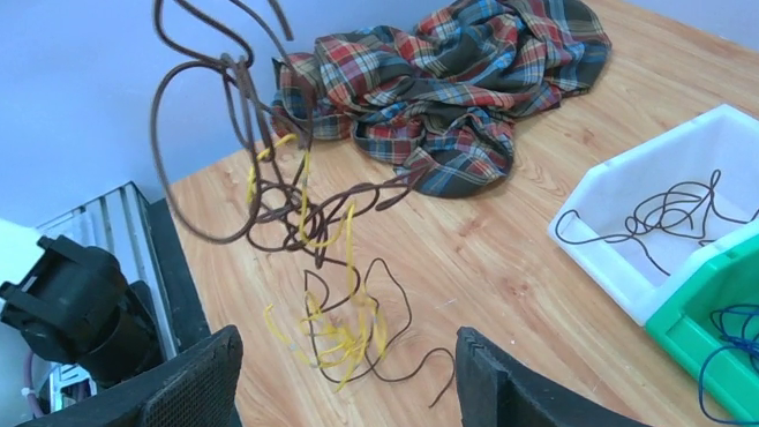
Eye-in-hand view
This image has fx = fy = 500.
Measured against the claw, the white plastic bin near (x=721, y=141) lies right.
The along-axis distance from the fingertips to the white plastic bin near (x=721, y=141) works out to 29.0 cm.
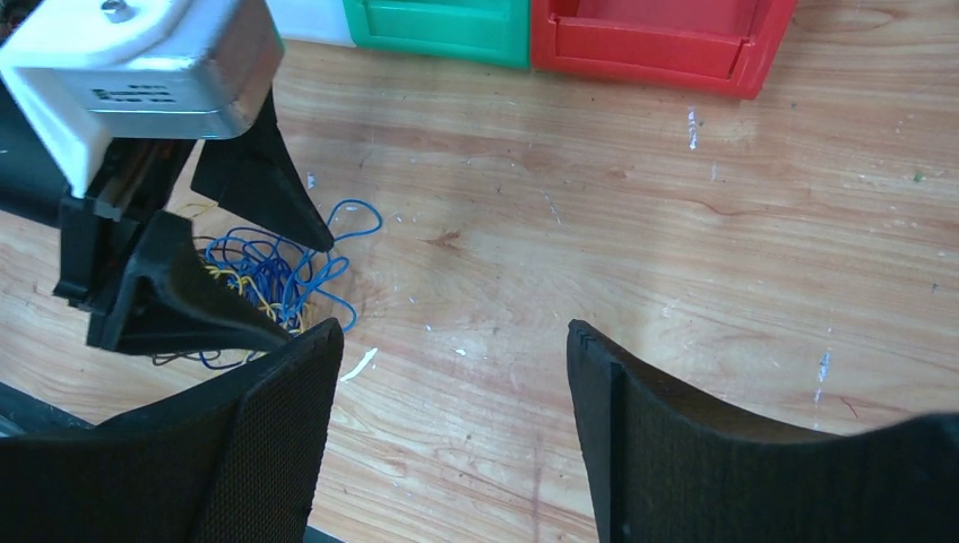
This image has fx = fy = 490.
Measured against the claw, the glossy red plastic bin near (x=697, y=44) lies right.
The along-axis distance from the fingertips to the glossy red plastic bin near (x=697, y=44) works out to 15.5 cm.
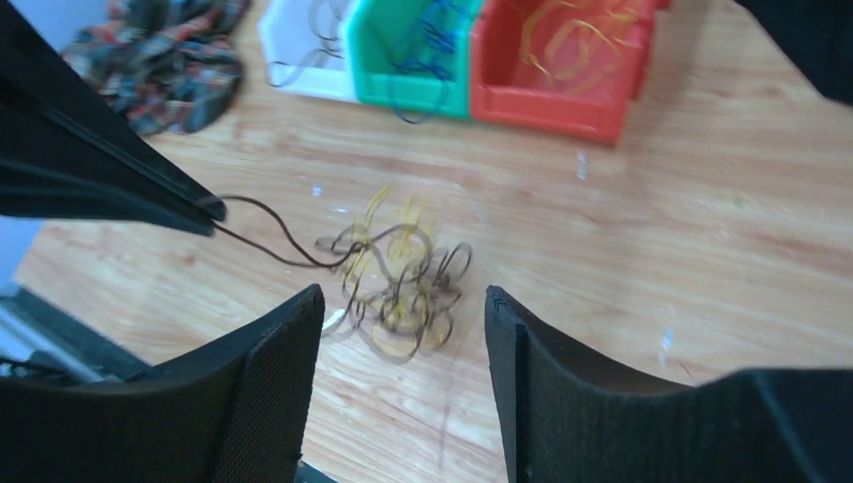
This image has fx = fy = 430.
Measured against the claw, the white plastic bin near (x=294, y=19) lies left.
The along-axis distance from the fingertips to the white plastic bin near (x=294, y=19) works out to 39.3 cm.
